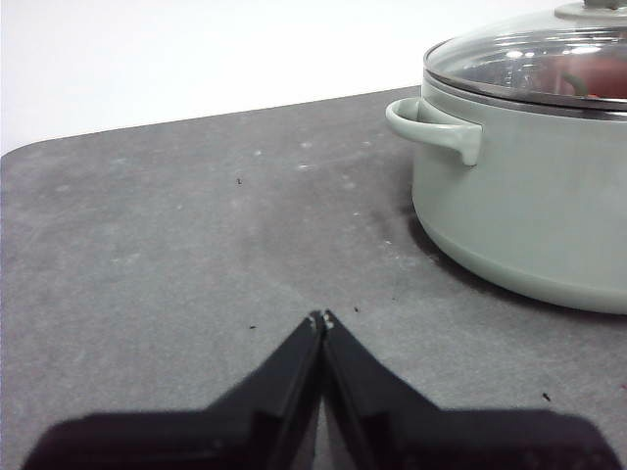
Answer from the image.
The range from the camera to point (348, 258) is 37.2cm.
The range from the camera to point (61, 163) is 62.3cm.
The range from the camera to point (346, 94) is 80.0cm.
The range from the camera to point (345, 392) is 8.6cm.
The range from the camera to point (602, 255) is 24.4cm.
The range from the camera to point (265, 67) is 74.5cm.
